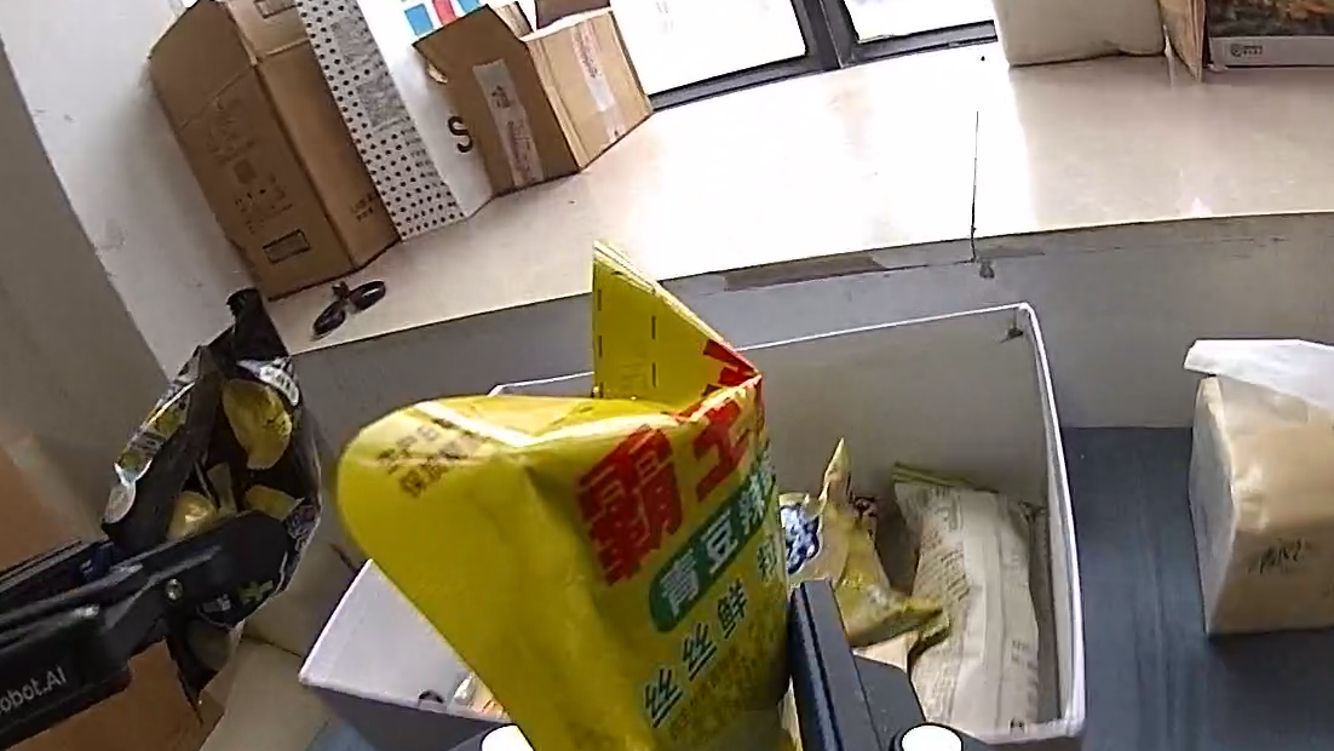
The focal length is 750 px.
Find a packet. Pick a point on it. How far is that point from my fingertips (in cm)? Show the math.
Where the fingertips would meet: at (719, 619), depth ≈ 12.9 cm
Packet: at (824, 528), depth ≈ 29.4 cm
Ahead = object depth − fingertip depth = 29.4 − 12.9 = 16.5 cm
Right of the fingertips ≈ 4.4 cm
Down from the fingertips ≈ 0.9 cm
Distance = √(ahead² + right² + down²) = √(16.5² + 4.4² + 0.9²) = 17.1 cm
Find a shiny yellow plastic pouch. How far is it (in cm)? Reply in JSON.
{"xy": [590, 550], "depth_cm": 6.2}
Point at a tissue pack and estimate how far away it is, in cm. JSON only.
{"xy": [1316, 523], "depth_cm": 20.9}
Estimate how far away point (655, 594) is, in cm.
7.1
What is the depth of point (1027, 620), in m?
0.263
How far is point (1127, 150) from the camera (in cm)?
38.7
